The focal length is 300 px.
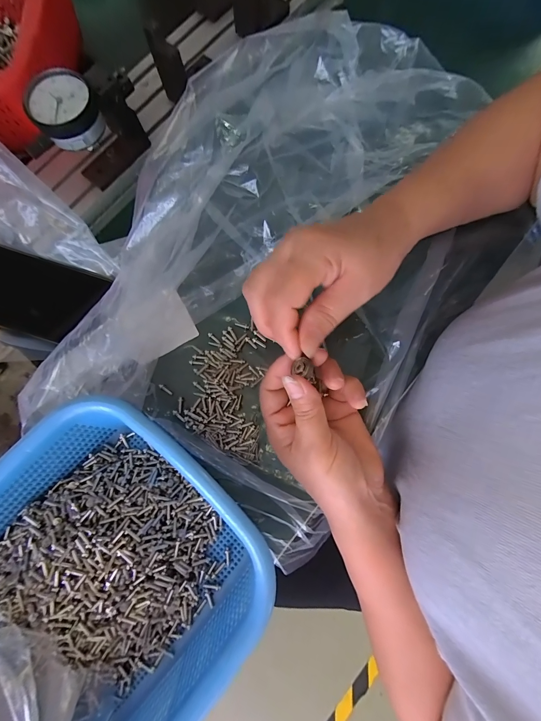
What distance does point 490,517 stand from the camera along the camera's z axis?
0.531 ft

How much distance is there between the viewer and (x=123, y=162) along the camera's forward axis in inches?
12.48

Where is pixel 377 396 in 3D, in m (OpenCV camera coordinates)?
(0.093, 0.031, 0.262)

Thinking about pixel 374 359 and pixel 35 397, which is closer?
pixel 35 397

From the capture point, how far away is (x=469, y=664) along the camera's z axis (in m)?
0.17

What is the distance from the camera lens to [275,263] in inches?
8.13

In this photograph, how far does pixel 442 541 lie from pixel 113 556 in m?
0.23

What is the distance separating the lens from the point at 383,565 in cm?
22.9

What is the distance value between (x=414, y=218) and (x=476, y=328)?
0.295 feet

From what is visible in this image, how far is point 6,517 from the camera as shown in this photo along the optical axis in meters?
0.25

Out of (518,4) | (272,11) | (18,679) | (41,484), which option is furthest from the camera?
(518,4)

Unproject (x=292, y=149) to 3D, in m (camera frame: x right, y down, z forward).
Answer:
(0.023, -0.221, 0.322)

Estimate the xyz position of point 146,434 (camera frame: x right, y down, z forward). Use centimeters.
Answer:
(-8.7, 5.2, 21.4)

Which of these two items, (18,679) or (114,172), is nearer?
(18,679)

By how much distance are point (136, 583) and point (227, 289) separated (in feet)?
0.85

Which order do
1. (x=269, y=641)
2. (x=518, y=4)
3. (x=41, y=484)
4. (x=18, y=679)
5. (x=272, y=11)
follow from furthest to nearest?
(x=269, y=641) → (x=518, y=4) → (x=272, y=11) → (x=41, y=484) → (x=18, y=679)

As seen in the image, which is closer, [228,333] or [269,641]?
[228,333]

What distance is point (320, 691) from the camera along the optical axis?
87.8cm

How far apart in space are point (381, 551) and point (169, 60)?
0.47 meters

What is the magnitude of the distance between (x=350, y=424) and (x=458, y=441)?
0.262 feet

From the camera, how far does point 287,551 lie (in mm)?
256

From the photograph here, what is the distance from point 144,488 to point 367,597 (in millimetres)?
202

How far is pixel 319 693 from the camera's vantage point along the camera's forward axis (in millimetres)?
876
